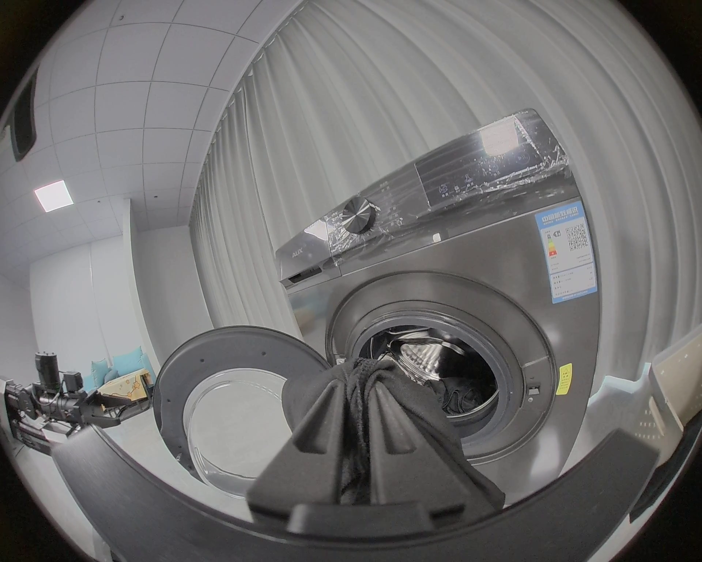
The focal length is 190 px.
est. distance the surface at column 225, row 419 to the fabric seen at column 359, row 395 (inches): 15.4
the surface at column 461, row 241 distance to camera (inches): 8.7
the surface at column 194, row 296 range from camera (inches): 129.3
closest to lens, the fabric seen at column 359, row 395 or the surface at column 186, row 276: fabric seen at column 359, row 395
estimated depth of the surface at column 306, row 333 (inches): 18.9
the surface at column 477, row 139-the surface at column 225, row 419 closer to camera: surface at column 477, row 139
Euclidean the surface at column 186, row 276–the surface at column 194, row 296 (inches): 19.2
